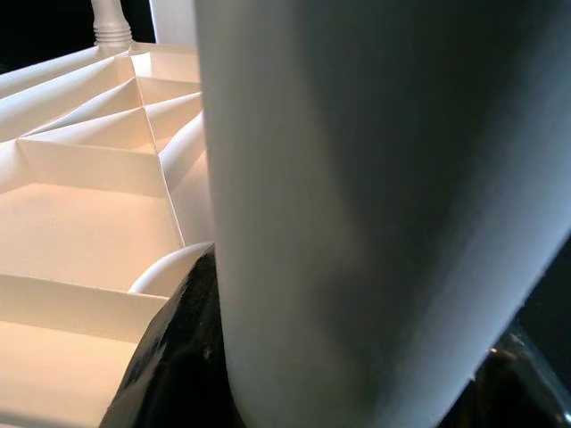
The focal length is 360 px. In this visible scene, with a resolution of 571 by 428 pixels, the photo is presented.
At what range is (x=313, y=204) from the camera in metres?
0.05

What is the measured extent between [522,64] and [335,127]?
22mm

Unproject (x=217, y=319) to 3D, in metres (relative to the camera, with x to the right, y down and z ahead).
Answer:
(-0.012, 0.019, 0.062)

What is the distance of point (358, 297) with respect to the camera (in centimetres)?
5.5

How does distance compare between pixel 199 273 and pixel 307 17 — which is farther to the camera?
pixel 199 273

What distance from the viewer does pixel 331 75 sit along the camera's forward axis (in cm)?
4.4

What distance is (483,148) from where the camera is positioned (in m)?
0.04

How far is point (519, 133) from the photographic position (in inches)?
1.72

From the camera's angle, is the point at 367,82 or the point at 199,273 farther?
the point at 199,273

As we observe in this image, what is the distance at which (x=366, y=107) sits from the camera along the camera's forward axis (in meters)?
0.04

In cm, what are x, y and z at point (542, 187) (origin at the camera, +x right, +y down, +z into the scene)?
(3.5, -0.3, 4.8)

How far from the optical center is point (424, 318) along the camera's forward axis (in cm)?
5.6

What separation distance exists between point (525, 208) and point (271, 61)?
40mm

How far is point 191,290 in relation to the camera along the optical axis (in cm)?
6.7

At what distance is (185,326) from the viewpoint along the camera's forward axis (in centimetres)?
6.1

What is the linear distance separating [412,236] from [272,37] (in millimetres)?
32

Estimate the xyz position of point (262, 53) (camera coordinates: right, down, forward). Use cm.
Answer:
(-0.3, -2.0, 4.6)

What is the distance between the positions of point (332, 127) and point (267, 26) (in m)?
0.01

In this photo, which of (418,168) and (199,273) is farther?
(199,273)
